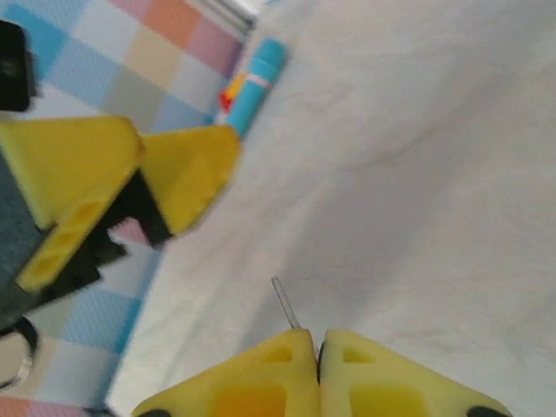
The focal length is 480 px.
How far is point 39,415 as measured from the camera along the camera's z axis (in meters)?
0.74

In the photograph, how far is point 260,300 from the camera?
1.776 feet

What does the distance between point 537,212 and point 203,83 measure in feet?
2.27

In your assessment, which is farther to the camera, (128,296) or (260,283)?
(128,296)

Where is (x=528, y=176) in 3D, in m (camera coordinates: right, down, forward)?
(0.190, -0.024, 0.350)

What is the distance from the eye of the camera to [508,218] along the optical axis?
1.149 ft

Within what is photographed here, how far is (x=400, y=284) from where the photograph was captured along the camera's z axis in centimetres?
40.5

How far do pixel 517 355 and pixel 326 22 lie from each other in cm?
51.5

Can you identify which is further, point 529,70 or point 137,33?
point 137,33

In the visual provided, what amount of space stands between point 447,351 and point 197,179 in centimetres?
22.9

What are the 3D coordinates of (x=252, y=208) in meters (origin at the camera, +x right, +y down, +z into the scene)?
(-0.032, -0.001, 0.625)

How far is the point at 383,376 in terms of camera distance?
0.242 feet

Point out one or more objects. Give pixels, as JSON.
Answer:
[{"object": "key", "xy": [287, 305]}]

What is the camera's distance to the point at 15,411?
0.72 meters

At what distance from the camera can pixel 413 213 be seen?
0.42 metres

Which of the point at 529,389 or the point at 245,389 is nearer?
the point at 245,389

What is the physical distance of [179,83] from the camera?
2.846 feet
